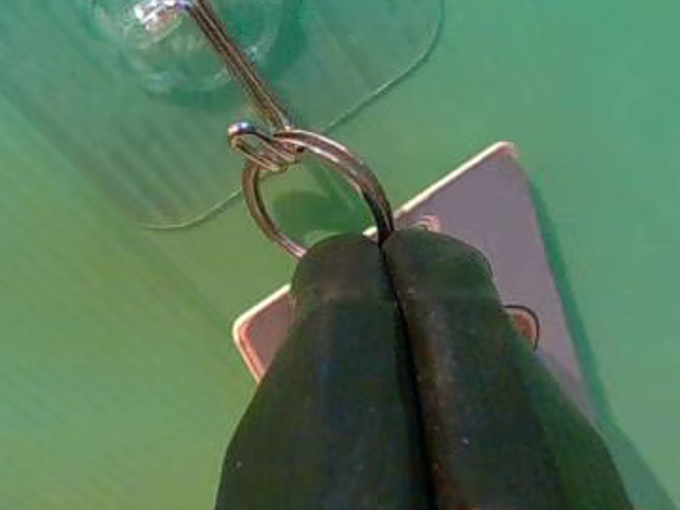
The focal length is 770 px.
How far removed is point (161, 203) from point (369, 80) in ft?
0.111

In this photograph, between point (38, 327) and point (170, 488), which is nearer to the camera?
point (38, 327)

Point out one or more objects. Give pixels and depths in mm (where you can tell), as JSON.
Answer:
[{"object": "key ring", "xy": [312, 184]}, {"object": "hook", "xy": [225, 59], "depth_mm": 96}, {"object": "pale tag", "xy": [503, 223], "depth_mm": 122}]

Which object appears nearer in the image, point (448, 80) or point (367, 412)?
point (367, 412)

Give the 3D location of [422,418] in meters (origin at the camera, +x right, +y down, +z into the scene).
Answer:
(0.007, 0.014, 0.069)

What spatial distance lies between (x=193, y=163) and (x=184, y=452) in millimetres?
54

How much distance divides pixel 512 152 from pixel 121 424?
0.076m

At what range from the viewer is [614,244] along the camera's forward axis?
0.130m

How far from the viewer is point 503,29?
0.106 m

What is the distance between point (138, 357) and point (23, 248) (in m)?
0.025

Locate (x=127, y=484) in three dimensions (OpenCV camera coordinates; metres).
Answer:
(-0.037, 0.039, 0.135)

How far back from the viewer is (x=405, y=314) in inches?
3.37

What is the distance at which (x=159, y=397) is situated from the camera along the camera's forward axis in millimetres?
126

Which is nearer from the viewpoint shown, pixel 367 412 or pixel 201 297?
pixel 367 412

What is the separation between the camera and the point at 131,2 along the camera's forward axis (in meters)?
0.093

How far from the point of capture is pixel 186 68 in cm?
9.9

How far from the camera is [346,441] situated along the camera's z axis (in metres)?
0.064

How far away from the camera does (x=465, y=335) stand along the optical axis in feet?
0.241
